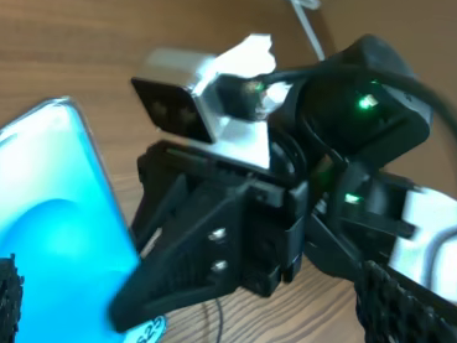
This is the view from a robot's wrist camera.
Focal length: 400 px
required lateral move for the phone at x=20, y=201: Left.
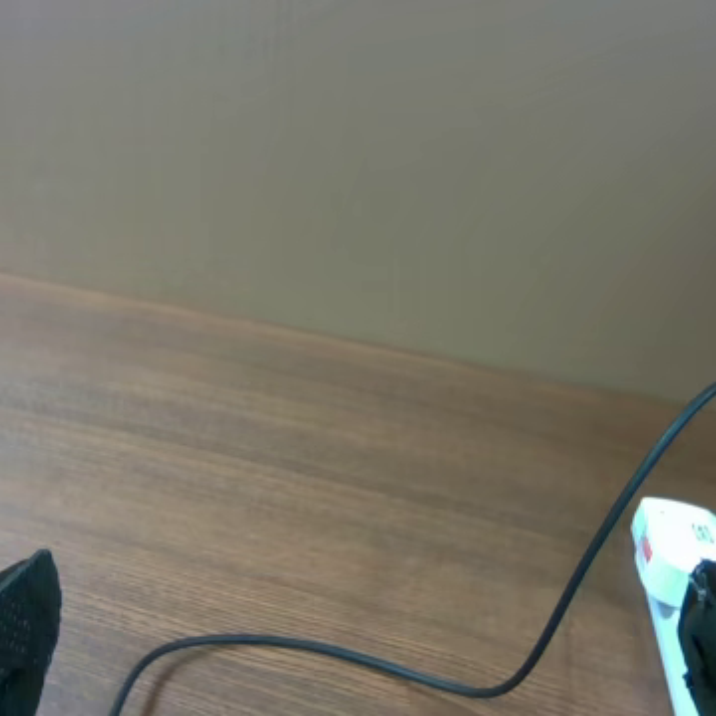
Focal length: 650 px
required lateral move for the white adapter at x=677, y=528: Right.
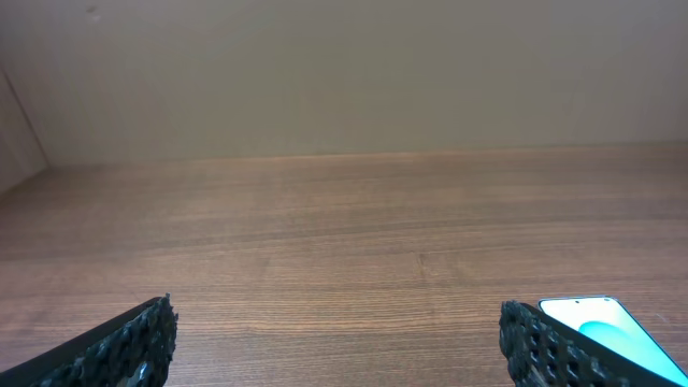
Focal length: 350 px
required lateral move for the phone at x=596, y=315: Right.
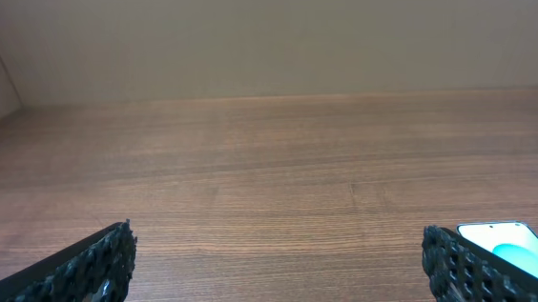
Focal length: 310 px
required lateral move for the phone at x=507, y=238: Right.
